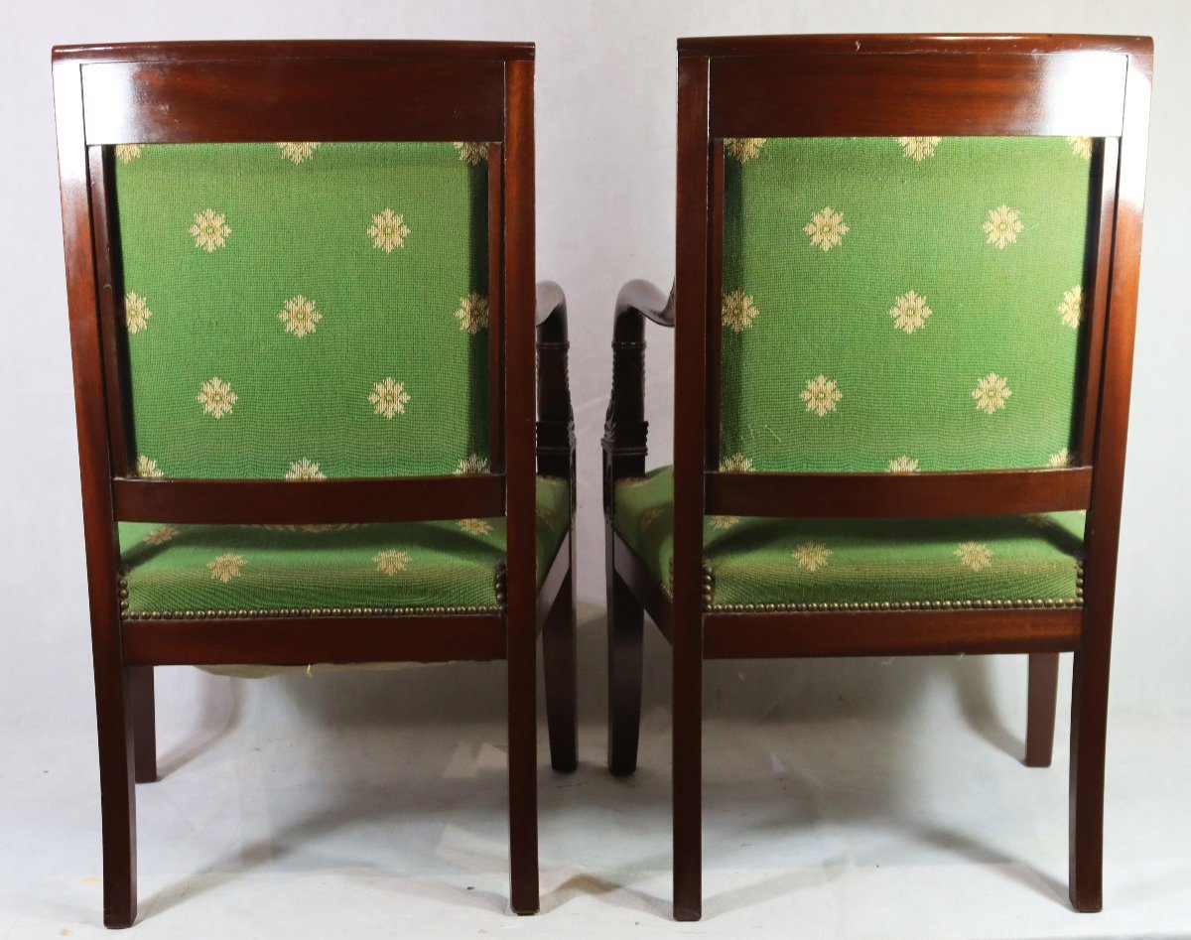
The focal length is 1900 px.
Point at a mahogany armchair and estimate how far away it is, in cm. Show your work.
Location: (316, 381)
Edges: (280, 42), (518, 911)
Apparent size = sqrt((518 - 280)**2 + (911 - 42)**2) = 901 px
Real size ~ 95.0 cm
Distance = focal length * real size / apparent size = 1900 * 95.0 / 901 = 200.3 cm
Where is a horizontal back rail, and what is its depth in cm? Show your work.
Location: (290, 101)
Edges: (85, 101), (500, 98)
Apparent size = sqrt((500 - 85)**2 + (101 - 98)**2) = 415 px
Real size ~ 42.1 cm
Distance = focal length * real size / apparent size = 1900 * 42.1 / 415 = 192.7 cm
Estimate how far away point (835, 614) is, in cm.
206.6
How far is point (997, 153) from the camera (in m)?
1.951
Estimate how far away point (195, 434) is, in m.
2.008
